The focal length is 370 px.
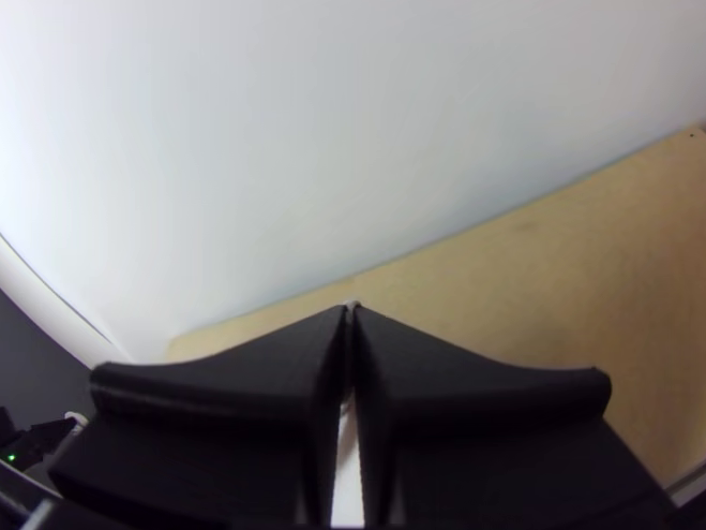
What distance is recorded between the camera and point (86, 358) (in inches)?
49.69

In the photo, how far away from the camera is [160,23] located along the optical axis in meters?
0.352

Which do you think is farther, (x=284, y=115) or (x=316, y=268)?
(x=316, y=268)

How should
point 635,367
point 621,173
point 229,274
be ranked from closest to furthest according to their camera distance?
point 635,367
point 621,173
point 229,274

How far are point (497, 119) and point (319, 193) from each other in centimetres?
27.2

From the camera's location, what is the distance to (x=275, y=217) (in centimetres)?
57.1

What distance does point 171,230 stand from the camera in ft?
2.031

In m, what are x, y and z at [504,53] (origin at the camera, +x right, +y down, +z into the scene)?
(0.180, -0.243, 0.354)

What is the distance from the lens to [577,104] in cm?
38.1

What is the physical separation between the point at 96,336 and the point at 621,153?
148.1 centimetres

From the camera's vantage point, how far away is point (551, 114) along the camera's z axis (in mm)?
399

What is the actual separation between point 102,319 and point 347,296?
83.2 cm

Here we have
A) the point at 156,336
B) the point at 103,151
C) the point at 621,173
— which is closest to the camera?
the point at 621,173

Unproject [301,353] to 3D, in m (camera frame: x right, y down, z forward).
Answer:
(-0.009, 0.016, 0.063)

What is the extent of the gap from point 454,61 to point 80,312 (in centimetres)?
121.4

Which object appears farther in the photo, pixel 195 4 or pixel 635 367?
pixel 195 4

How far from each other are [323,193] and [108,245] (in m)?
0.515

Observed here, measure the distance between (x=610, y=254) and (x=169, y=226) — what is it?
68.1cm

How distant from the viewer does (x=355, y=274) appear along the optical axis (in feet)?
2.107

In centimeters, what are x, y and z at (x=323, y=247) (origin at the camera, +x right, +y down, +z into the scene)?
(-4.9, -2.9, 60.5)

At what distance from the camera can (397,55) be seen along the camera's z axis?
37.5cm

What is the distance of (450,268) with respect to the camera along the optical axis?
0.489 meters
